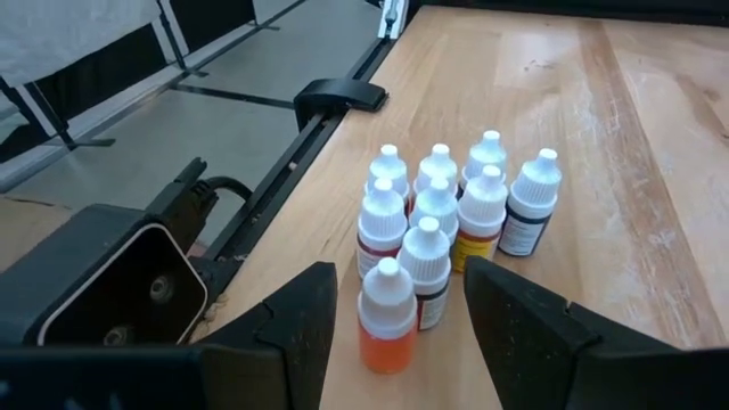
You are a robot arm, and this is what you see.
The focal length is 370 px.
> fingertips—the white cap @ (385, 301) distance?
1.3 cm
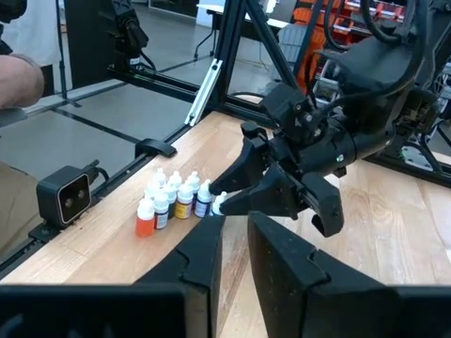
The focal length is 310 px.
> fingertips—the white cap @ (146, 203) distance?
21.4 cm
